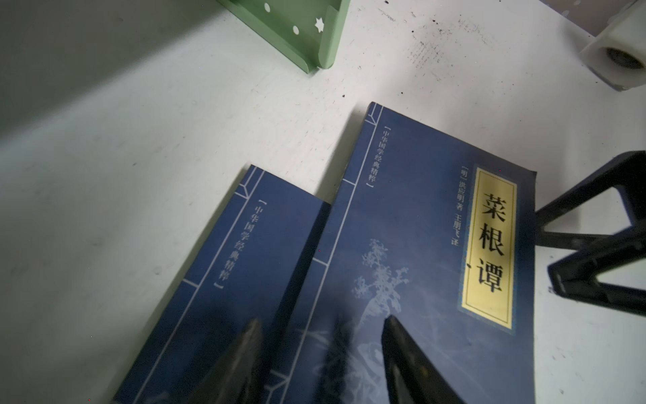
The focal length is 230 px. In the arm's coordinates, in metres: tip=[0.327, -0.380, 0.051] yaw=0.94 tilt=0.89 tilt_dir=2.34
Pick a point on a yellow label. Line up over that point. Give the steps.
Yellow label: pixel (488, 287)
Spot straight below the gripper: (314, 322)
Offset right in the image: about 0.105 m
Offset up in the image: about 0.016 m
Image right, in the arm's axes = (cos(yaw), sin(yaw)) = (cos(0.94), sin(0.94)) = (0.590, 0.808)
Image up, in the arm's axes = (-sin(yaw), cos(yaw)) = (-0.808, 0.590)
Move = offset right * image right + offset up * image up = 0.105 * (0.590, 0.808) + 0.016 * (-0.808, 0.590) = (0.049, 0.094) m
Goal = tip + move = (0.327, -0.380) + (0.049, 0.094) = (0.376, -0.286) m
Length of the move = sqrt(0.049^2 + 0.094^2) = 0.106 m
Lined up before moving (within 0.02 m)? 0.106 >= 0.02, so no
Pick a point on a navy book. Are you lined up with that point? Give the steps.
Navy book: pixel (425, 254)
Spot straight below the gripper: (314, 322)
Offset right in the image: about 0.067 m
Offset up in the image: about 0.033 m
Image right, in the arm's axes = (cos(yaw), sin(yaw)) = (cos(0.94), sin(0.94)) = (0.590, 0.808)
Image up, in the arm's axes = (-sin(yaw), cos(yaw)) = (-0.808, 0.590)
Move = offset right * image right + offset up * image up = 0.067 * (0.590, 0.808) + 0.033 * (-0.808, 0.590) = (0.013, 0.074) m
Goal = tip + move = (0.327, -0.380) + (0.013, 0.074) = (0.340, -0.306) m
Length of the move = sqrt(0.013^2 + 0.074^2) = 0.075 m
Lined up (within 0.02 m)? 0.075 >= 0.02, so no
